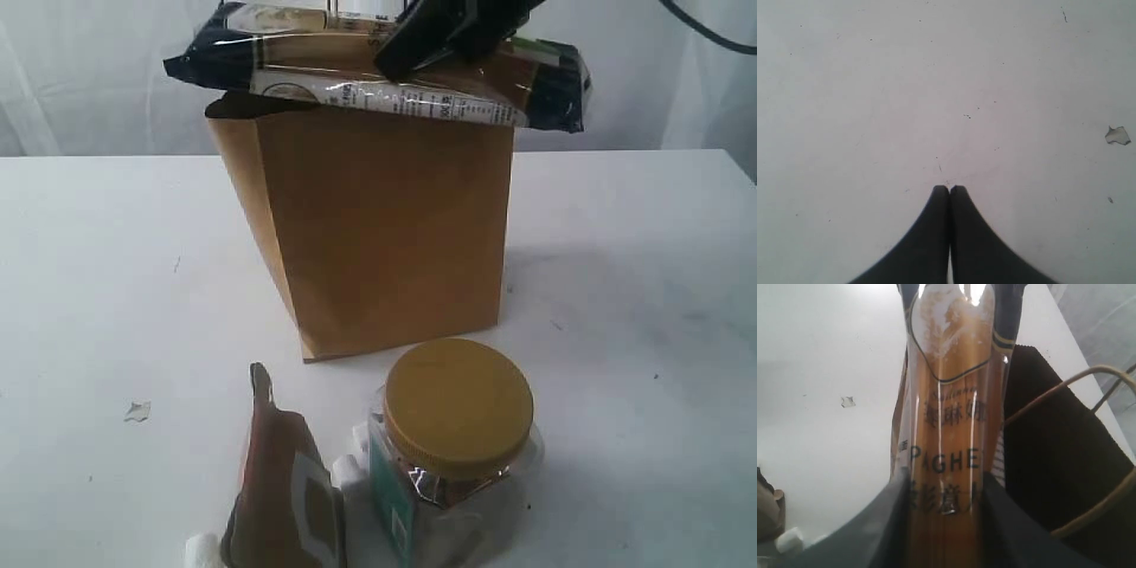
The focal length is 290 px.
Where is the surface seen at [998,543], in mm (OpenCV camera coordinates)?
(14, 35, 80)

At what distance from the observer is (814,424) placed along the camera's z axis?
1.489 feet

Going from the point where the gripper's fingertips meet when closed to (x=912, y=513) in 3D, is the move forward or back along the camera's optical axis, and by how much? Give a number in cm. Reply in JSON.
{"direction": "back", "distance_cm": 2.2}

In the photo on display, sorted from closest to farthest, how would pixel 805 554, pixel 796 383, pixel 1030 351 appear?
pixel 805 554 < pixel 1030 351 < pixel 796 383

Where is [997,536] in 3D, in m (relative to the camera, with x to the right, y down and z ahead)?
(0.014, 0.034, 0.082)

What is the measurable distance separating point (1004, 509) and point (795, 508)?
1.276ft

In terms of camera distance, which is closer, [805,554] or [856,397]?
[805,554]

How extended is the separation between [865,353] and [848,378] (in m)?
0.064

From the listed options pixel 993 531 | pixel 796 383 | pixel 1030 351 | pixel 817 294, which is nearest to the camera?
pixel 993 531

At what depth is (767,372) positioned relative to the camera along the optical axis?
1.593 feet

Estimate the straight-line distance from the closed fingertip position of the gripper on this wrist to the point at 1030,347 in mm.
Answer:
144

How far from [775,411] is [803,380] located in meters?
0.067

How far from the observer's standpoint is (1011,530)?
7.6cm

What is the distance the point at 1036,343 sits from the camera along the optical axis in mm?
614

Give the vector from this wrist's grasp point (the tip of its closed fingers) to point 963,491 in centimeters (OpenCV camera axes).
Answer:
(0.6, -0.7, -2.5)

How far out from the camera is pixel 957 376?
10.0cm

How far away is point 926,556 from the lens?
0.094 metres

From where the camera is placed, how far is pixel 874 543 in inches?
2.64

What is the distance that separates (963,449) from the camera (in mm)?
97

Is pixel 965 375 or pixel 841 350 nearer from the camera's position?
pixel 965 375

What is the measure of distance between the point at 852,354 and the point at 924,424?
1.545 ft

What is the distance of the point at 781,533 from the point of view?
1.232 ft

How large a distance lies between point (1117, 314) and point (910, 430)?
655 millimetres

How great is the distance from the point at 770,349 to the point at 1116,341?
666 millimetres

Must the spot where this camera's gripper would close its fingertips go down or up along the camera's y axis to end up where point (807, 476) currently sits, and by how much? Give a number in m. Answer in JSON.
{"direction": "down", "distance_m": 0.058}

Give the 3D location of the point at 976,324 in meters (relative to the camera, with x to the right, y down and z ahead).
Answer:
(0.011, -0.032, 0.103)

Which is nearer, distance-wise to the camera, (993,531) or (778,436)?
(993,531)
